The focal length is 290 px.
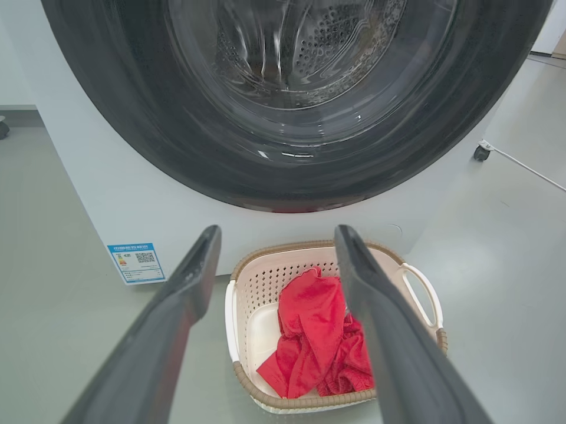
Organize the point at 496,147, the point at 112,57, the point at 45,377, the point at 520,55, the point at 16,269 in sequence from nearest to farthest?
the point at 112,57 < the point at 520,55 < the point at 45,377 < the point at 16,269 < the point at 496,147

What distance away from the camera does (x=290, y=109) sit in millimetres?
370

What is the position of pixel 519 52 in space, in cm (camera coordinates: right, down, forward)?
(27.0, -18.3, 32.9)

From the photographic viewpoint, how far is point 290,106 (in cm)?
36.9

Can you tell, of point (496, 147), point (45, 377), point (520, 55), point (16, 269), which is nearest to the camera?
point (520, 55)

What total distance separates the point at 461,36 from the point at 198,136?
0.314m

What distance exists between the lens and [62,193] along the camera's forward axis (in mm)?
699

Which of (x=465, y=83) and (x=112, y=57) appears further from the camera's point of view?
(x=465, y=83)

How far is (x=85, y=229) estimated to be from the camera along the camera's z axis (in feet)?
2.057

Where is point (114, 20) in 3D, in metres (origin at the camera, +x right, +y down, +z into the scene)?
(-0.143, -0.163, 0.242)

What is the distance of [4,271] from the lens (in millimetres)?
527

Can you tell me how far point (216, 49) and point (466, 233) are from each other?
74.5 centimetres

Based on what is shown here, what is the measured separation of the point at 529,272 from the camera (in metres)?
0.679

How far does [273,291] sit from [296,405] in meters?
0.206

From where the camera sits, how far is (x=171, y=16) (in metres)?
0.268

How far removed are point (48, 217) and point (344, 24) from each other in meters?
0.717

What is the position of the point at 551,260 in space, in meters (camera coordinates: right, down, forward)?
(0.686, 0.124, 0.719)

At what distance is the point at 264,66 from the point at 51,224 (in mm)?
605

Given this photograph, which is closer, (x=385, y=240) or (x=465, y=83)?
(x=465, y=83)

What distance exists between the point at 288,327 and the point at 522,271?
0.609 m

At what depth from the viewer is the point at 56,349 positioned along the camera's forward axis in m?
0.442

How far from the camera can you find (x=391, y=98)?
1.241 ft

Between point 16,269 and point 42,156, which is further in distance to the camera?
point 42,156
